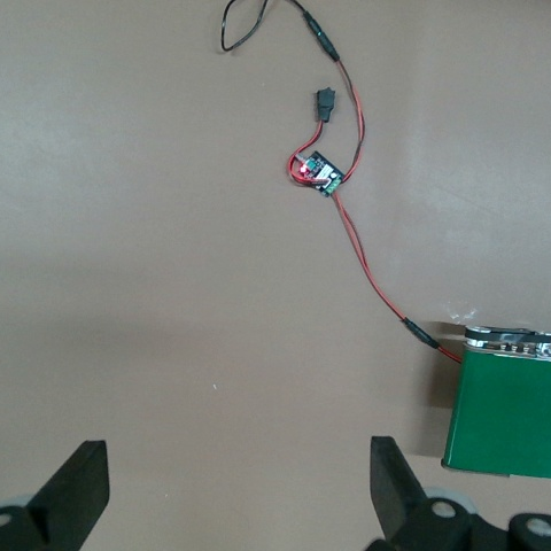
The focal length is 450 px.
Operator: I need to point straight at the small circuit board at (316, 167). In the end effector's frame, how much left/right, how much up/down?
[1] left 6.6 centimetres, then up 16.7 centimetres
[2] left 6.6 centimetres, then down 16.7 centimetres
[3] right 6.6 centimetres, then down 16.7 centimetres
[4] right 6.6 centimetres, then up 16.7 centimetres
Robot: 4
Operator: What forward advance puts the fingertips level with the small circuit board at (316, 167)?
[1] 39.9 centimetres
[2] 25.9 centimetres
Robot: 1
